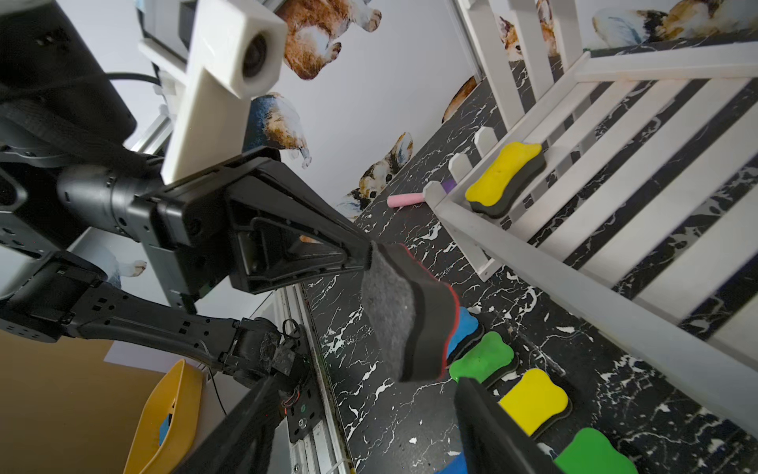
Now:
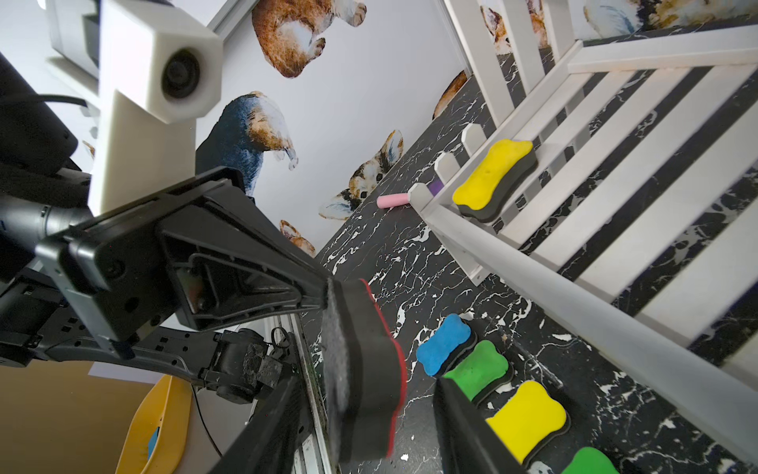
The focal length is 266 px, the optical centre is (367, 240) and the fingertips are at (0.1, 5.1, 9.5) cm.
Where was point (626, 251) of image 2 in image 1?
[624, 244]
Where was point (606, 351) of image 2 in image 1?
[609, 332]
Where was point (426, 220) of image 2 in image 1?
[440, 215]
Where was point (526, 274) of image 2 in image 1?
[536, 263]
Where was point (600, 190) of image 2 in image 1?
[602, 191]
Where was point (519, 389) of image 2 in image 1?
[524, 377]
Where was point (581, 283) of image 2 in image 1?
[585, 272]
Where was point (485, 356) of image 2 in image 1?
[491, 346]
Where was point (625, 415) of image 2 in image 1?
[623, 400]
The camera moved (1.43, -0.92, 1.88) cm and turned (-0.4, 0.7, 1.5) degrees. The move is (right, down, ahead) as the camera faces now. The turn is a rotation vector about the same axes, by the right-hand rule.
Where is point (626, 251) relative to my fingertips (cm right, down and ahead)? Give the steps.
Match in image 1: (624, 244)
Lens distortion: small, but non-square pixels can throw off triangulation
Estimated depth ≈ 15.2 cm
Right of the camera = (x − centre x) × depth / focal length = (626 − 367) × 15.2 / 266 = 14.8 cm
Down from the camera = (y − centre y) × depth / focal length = (251 − 240) × 15.2 / 266 = 0.6 cm
Offset = (right, down, depth) − fingertips = (14.8, 0.6, 15.2) − (0.1, 5.1, 9.5) = (14.7, -4.5, 5.7) cm
Between the fingers? no
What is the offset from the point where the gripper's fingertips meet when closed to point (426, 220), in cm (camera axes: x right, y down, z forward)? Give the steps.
Match in image 1: (440, 215)
Lens distortion: small
With the camera's turn undone = (440, 215) rotated by (0.4, -0.7, -1.5) degrees = (436, 211)
Parallax in x = 436 − 426 = 10 px
Pixels from centre = 436 − 367 = 69 px
Depth = (focal length × move right − pixels from centre × move ahead) / parallax = (266 × 1.43 − 69 × 1.88) / 10 = (380.38 − 129.72) / 10 = 250.66 / 10 = 25.1 cm
Right of the camera ≈ 5.6 cm
Down from the camera ≈ -1.7 cm
Offset = (right, down, depth) − fingertips = (5.6, -1.7, 25.1) − (0.1, 5.1, 9.5) = (5.5, -6.8, 15.6) cm
Between the fingers? no
